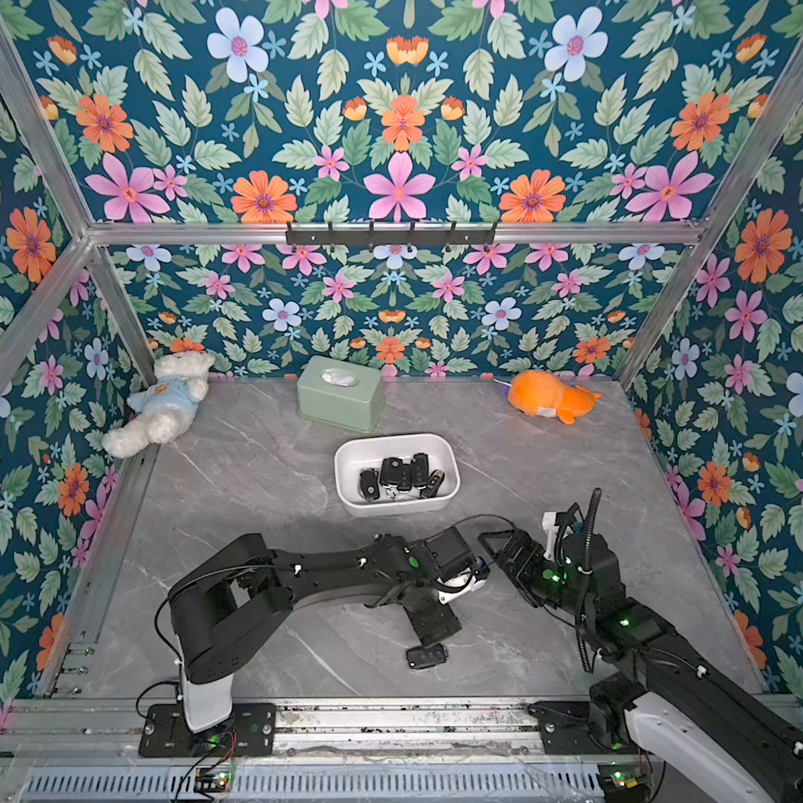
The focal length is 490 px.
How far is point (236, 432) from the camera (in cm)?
113.0
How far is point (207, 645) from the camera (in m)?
0.456
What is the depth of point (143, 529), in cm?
97.9
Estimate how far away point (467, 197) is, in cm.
91.2
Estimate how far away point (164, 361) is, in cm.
112.4
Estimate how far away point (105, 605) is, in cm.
89.4
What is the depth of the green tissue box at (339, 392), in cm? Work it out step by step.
Actual span ≈ 19.4 cm
Edge pixels: (296, 388), (382, 397)
Apparent span = √((382 − 296)² + (397 − 388)²) = 86 px
Distance from the camera = focal length × actual span / apparent span = 490 × 19.4 / 86 = 110.5 cm
